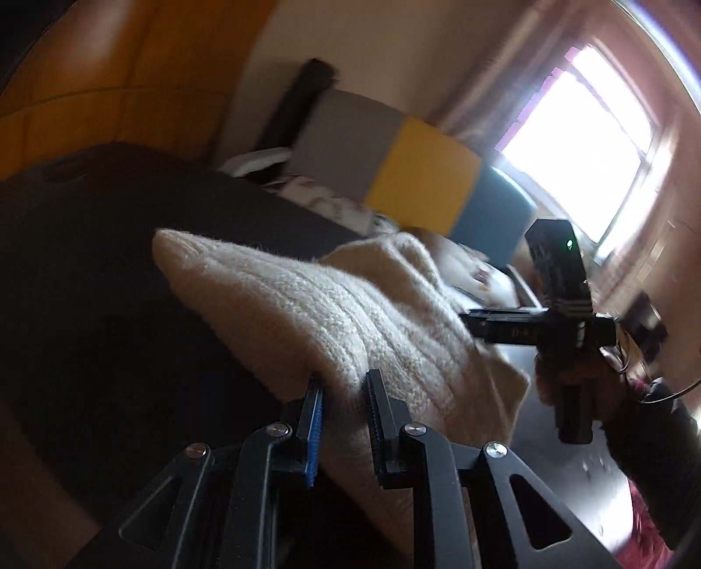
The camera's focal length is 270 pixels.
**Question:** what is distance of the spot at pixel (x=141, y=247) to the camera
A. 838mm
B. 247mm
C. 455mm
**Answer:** B

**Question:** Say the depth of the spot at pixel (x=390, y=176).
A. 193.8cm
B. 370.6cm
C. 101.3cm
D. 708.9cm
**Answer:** C

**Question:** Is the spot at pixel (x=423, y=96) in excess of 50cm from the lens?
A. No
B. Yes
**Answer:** B

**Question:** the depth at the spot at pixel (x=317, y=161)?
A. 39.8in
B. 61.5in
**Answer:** A

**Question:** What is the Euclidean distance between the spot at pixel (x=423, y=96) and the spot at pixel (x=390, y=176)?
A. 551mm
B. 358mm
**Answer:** A

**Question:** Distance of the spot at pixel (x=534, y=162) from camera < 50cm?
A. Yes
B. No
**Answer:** B

